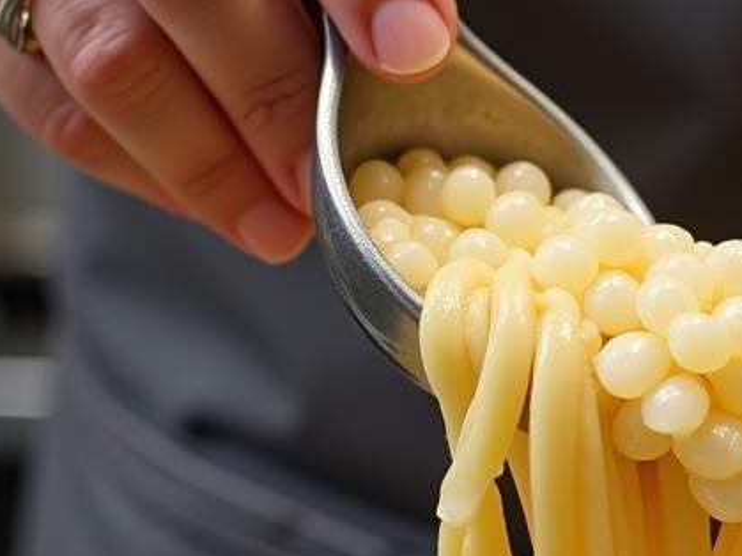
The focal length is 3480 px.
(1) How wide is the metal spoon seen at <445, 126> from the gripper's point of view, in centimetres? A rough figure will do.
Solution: 5 cm.
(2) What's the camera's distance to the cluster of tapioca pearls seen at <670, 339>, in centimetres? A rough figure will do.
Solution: 52 cm.
